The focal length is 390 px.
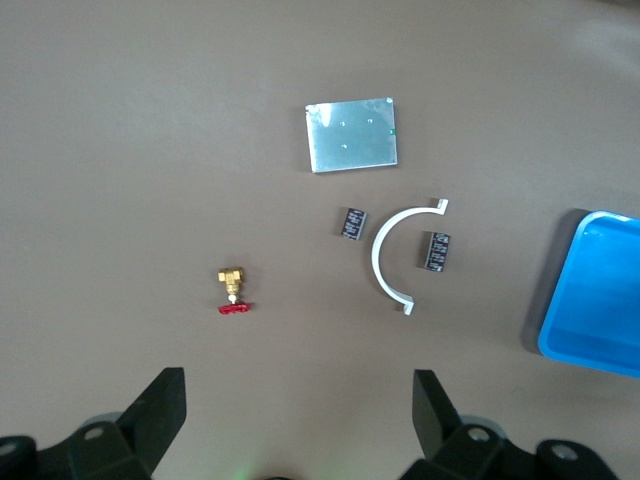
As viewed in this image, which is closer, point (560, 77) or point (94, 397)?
point (560, 77)

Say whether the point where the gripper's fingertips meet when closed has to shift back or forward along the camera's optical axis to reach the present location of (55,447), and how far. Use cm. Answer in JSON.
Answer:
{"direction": "back", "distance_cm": 5.8}

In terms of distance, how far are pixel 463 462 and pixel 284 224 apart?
1.852 ft

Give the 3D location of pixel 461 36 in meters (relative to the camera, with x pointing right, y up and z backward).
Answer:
(0.215, 0.324, -0.599)

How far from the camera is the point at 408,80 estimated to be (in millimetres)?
608

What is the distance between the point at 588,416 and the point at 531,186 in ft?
1.478

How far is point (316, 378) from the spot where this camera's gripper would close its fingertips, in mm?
555

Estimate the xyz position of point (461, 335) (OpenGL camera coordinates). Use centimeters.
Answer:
(24.5, -16.1, -68.4)

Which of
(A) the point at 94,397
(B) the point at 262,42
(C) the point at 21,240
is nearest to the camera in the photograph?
(B) the point at 262,42

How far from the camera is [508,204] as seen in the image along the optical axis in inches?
25.45

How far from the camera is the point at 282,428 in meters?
0.705

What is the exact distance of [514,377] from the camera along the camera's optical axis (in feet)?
2.300

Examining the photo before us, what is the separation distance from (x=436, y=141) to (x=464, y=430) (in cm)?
58.1

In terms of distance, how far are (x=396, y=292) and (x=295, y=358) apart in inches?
8.36

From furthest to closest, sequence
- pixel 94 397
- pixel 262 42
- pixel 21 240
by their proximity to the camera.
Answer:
1. pixel 94 397
2. pixel 21 240
3. pixel 262 42

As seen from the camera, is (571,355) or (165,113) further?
(571,355)

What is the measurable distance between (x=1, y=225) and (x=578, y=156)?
0.955 m

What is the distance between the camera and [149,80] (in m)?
0.598

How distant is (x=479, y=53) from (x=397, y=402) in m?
0.606

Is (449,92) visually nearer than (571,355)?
Yes

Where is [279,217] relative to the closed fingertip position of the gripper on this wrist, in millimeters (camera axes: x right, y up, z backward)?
(-62, 107, -476)

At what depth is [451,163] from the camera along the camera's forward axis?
632 mm

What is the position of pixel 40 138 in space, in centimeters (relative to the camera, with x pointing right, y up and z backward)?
(-44.7, 16.7, -60.7)

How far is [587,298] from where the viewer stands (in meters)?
0.675

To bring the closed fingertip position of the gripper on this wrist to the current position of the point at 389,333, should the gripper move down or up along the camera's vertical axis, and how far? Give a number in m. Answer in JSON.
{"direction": "down", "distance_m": 0.094}

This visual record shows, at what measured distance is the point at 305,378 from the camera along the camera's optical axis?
2.263 feet

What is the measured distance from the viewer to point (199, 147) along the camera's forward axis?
61.8cm
